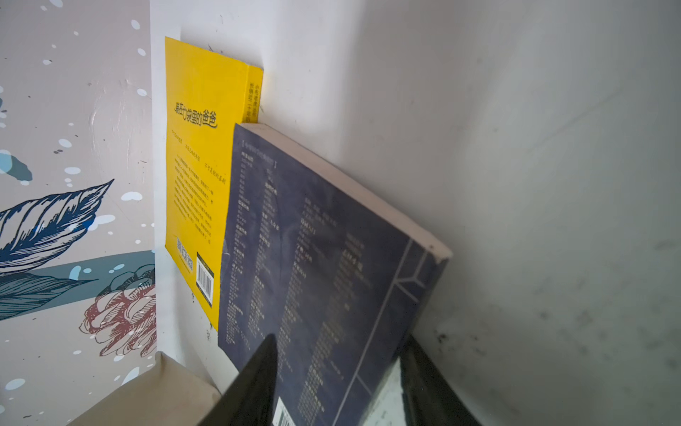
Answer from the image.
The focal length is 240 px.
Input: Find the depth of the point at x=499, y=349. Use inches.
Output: 3 inches.
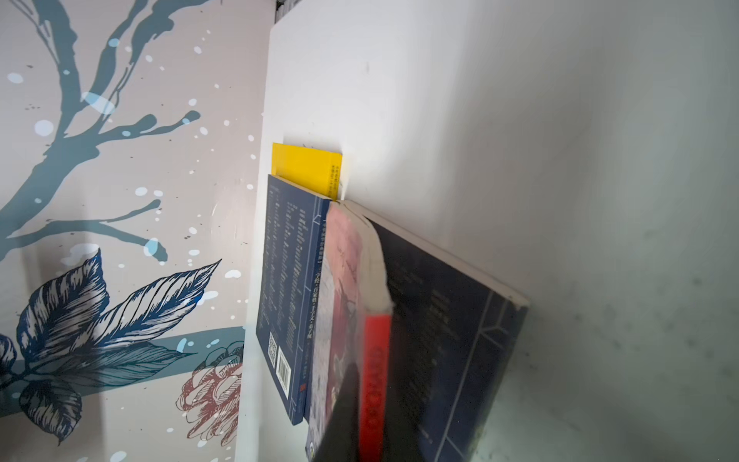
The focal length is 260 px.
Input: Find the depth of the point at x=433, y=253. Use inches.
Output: 5 inches.
